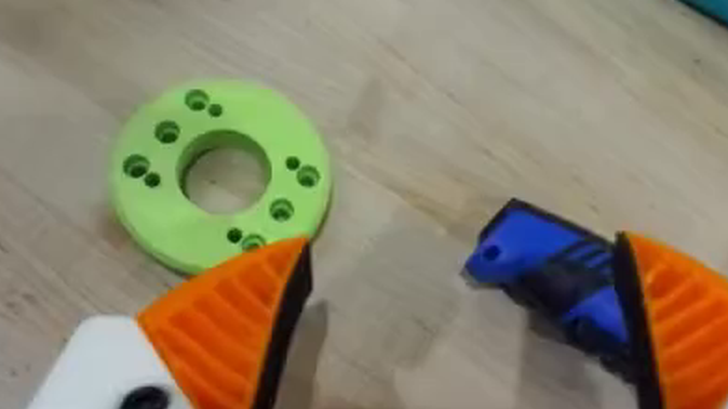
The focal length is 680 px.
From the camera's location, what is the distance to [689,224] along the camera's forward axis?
1.138 ft

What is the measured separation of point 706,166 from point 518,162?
0.368 ft

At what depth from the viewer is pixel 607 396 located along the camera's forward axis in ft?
1.02

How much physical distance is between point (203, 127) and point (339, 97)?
70 mm

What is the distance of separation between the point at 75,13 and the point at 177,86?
5.6 cm

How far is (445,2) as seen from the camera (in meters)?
0.36

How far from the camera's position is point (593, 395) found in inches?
12.21

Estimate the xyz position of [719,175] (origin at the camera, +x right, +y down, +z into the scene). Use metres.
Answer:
(0.197, -0.016, 0.359)

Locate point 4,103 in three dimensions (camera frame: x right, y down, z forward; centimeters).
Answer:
(-15.2, -4.3, 31.2)

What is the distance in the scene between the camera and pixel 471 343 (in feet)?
1.02

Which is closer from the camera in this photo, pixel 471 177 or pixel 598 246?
pixel 598 246

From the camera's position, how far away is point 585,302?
0.932ft

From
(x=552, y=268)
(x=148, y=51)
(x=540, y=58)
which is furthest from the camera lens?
(x=540, y=58)

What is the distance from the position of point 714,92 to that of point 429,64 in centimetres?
17.1

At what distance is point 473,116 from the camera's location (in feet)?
1.14

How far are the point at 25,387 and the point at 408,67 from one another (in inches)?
8.65

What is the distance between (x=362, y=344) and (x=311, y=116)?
0.11 metres

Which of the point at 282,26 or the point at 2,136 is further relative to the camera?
the point at 282,26

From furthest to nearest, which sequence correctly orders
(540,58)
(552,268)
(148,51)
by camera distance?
(540,58) → (148,51) → (552,268)

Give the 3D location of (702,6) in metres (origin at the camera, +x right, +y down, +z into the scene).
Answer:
(0.201, -0.118, 0.387)

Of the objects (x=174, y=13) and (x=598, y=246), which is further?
(x=174, y=13)

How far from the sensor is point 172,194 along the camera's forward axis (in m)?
0.29

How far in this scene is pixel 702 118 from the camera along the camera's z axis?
0.37 meters
